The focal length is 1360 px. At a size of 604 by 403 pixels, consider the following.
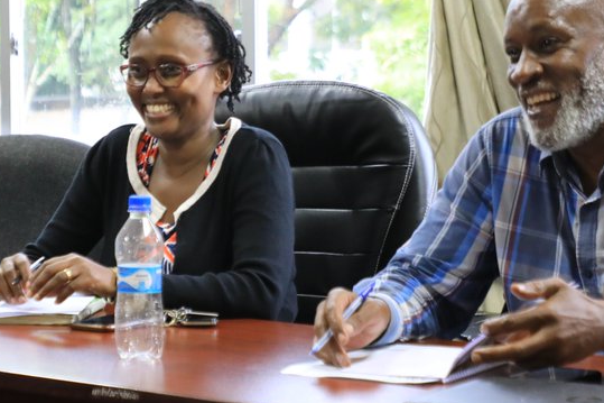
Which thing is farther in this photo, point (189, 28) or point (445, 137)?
point (445, 137)

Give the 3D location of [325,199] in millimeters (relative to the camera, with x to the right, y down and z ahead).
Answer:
(49, -5, 2904)

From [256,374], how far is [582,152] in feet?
2.31

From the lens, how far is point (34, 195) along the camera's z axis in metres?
3.44

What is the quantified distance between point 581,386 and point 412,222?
114 centimetres

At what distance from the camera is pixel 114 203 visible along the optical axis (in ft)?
9.17

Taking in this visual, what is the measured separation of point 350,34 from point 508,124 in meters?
2.33

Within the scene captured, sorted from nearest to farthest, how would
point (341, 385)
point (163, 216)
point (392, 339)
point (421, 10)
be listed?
point (341, 385), point (392, 339), point (163, 216), point (421, 10)

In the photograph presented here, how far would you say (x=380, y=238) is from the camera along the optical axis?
111 inches

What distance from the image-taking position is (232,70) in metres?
2.82

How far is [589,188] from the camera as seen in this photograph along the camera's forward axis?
228cm

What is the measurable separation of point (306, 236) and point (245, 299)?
51cm

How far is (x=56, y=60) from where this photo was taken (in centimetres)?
521

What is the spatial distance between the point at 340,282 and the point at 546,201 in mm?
665

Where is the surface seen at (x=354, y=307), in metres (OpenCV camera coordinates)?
(0.08, 0.16, 2.15)

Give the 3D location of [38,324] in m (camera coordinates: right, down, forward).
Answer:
(-0.45, 0.21, 2.33)

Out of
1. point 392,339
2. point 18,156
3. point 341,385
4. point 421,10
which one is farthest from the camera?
point 421,10

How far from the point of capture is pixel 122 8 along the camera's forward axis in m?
5.07

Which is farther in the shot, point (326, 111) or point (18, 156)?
point (18, 156)

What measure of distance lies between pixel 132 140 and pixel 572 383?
1.33m

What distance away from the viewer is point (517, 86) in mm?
2281

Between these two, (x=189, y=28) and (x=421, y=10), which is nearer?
(x=189, y=28)

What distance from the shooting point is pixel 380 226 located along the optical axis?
9.26 ft
